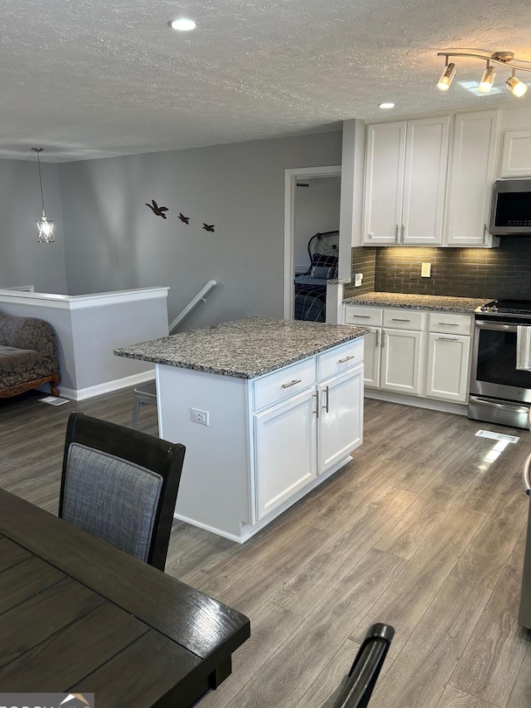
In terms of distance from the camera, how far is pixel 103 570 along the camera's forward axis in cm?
120

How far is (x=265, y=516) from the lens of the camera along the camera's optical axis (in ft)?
9.22

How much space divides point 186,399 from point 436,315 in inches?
99.5

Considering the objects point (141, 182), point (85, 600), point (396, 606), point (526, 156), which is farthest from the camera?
point (141, 182)

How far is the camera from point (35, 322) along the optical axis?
16.6ft

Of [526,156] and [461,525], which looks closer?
[461,525]

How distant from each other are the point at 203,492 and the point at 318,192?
281 inches

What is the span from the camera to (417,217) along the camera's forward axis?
467 centimetres

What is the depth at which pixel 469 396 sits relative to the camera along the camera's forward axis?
4397 millimetres

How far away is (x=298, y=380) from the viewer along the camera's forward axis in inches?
111

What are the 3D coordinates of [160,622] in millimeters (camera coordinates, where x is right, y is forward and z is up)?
(-202, 1046, -514)

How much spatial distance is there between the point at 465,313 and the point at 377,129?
1755mm

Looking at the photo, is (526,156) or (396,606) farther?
(526,156)

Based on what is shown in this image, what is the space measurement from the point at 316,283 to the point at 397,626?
6028mm

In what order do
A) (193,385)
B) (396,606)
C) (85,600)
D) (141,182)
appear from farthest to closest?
(141,182) > (193,385) > (396,606) > (85,600)

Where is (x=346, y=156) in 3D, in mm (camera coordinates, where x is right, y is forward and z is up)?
(699, 4759, 1712)

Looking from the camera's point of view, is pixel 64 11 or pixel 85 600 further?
pixel 64 11

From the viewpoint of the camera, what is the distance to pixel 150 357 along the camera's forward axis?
2700mm

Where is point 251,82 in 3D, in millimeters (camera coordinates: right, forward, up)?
(-90, 3443, 1698)

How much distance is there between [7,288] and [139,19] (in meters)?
5.60

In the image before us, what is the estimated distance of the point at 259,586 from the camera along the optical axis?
2.39m

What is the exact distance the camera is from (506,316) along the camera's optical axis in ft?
13.3

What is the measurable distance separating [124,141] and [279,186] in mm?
1687
